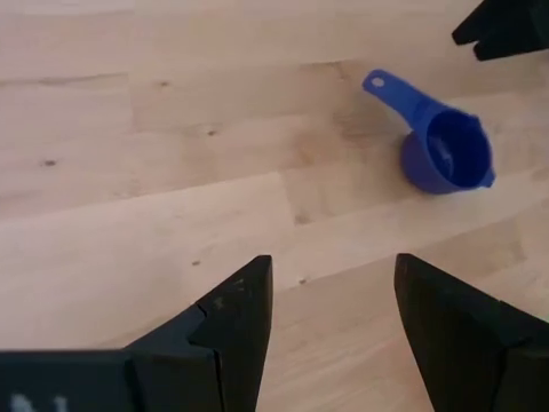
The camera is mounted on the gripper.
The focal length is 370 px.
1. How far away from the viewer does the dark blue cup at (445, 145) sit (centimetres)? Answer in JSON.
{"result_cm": 35.5}
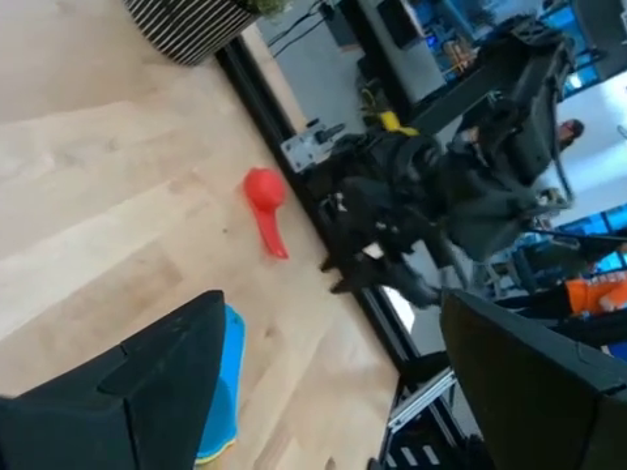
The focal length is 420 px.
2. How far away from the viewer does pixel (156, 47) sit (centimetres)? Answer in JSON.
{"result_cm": 51.2}
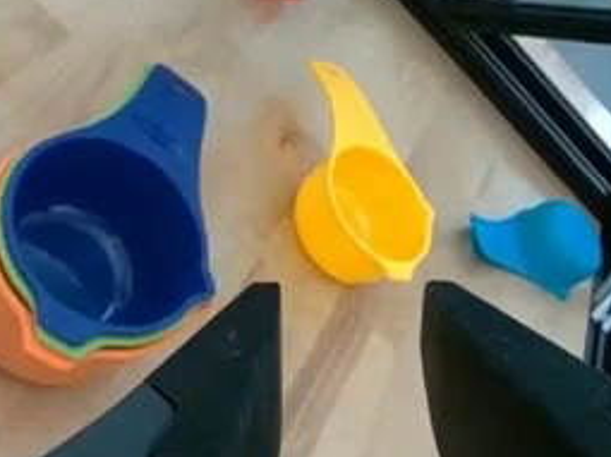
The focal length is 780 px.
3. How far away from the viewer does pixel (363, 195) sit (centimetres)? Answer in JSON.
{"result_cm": 41.5}
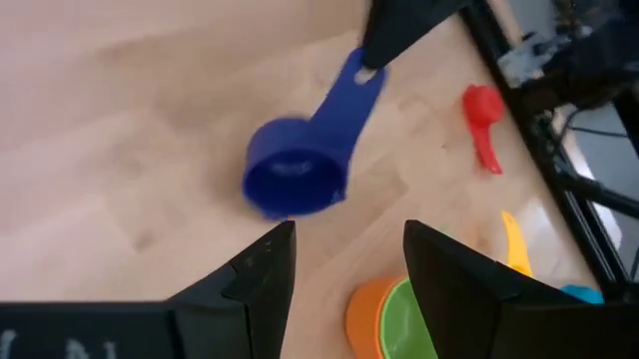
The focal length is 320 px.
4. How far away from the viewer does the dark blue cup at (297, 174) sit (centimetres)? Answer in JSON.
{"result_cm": 26.0}
